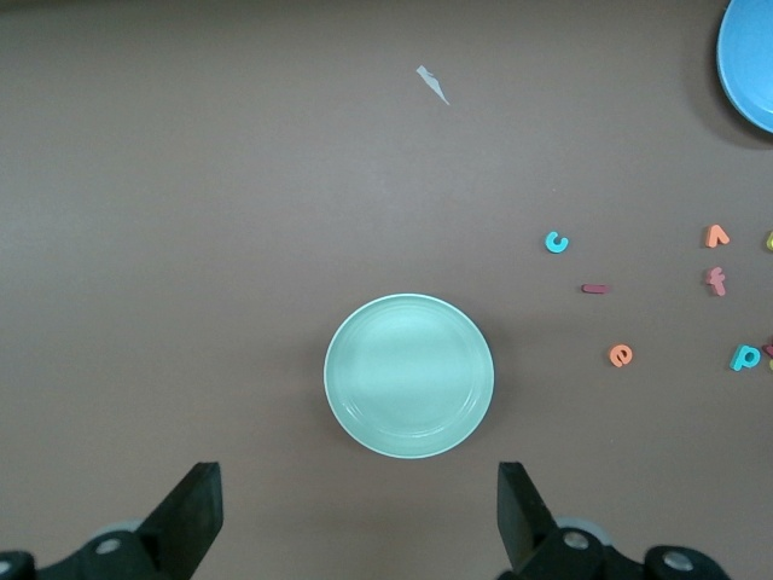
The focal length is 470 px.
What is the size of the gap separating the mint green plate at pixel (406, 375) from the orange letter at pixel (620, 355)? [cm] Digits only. 13.9
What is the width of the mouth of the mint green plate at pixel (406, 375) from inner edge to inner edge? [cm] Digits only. 18.5
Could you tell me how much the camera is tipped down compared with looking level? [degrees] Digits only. 84
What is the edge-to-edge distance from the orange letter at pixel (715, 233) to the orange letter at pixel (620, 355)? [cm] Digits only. 14.3
